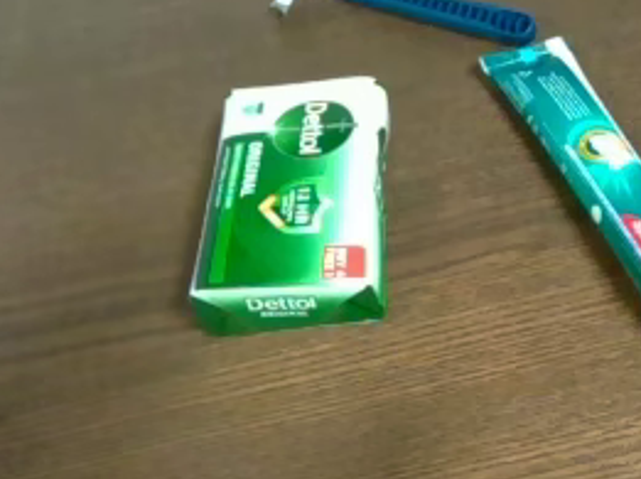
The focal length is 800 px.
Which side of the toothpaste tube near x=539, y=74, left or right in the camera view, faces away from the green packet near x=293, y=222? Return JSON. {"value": "right"}
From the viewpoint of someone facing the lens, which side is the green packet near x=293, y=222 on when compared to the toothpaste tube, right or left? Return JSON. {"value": "right"}
